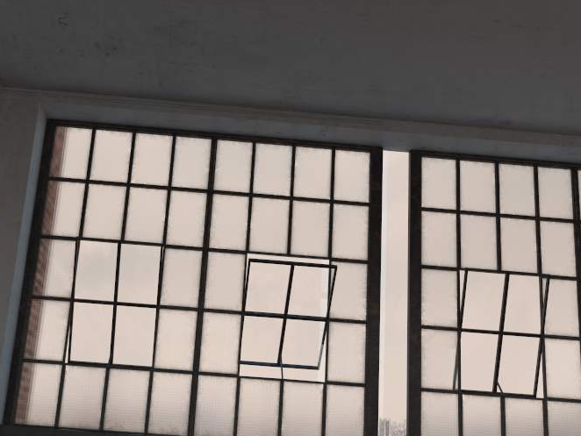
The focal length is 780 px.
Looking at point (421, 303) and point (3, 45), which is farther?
point (421, 303)

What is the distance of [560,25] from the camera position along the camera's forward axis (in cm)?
453

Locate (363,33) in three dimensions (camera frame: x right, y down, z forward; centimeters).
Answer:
(43, -109, 469)

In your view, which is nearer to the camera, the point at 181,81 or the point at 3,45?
the point at 3,45

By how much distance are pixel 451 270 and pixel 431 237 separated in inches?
11.4

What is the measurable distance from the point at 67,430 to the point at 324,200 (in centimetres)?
247

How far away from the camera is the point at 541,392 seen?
70.8ft

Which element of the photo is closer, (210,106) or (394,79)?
(394,79)

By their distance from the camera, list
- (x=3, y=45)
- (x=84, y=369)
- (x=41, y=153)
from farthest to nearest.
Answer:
1. (x=41, y=153)
2. (x=84, y=369)
3. (x=3, y=45)

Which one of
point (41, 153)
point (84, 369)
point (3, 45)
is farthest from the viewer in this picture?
point (41, 153)

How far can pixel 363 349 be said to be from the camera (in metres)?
5.60

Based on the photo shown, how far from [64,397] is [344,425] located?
195cm

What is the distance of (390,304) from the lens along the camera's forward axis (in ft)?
86.6

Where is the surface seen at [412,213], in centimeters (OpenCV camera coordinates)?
(91, -3, 593)

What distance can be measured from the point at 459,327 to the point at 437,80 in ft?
5.90

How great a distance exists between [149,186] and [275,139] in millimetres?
1020

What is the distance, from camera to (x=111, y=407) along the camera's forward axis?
17.3ft

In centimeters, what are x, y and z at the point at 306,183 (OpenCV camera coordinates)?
(12, -26, 593)

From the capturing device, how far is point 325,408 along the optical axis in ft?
17.8

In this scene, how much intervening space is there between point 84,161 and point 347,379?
2.51m

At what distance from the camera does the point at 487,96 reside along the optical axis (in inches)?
212

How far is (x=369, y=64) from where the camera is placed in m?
5.03

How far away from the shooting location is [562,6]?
4358mm
